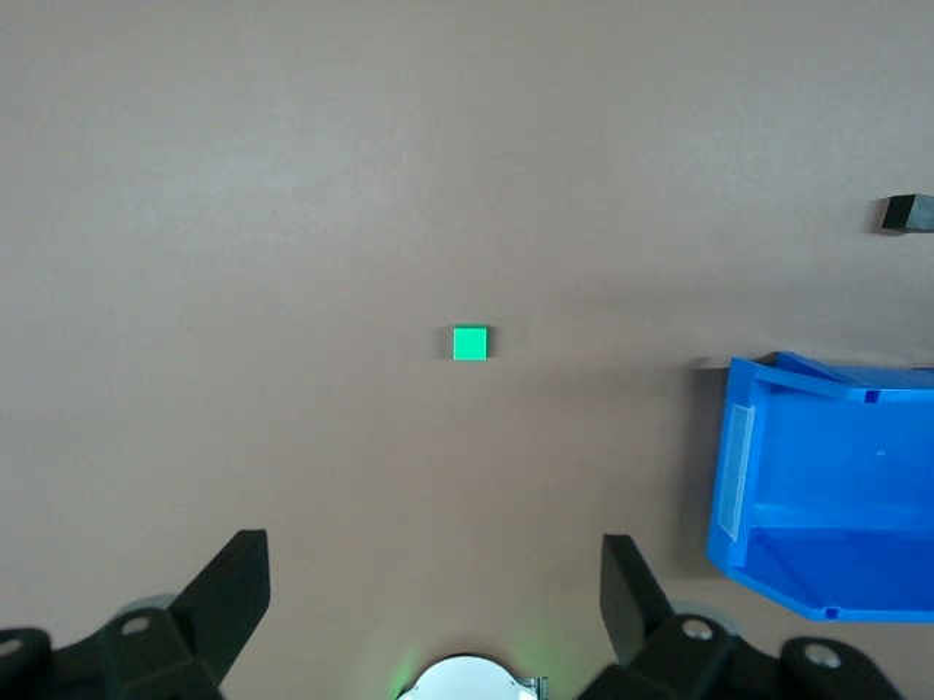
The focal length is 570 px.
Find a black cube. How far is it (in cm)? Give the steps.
Pixel: (907, 213)
Endpoints: (907, 196), (907, 232)
Size in the image = 232 - 196 = 36 px
True size ≈ 3.8 cm
Depth = focal length * true size / size in the image = 570 * 3.8 / 36 = 60.2 cm
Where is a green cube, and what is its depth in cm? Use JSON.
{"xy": [469, 344], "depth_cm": 62.3}
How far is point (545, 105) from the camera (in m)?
0.60
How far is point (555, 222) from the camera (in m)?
0.62
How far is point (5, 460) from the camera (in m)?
0.68
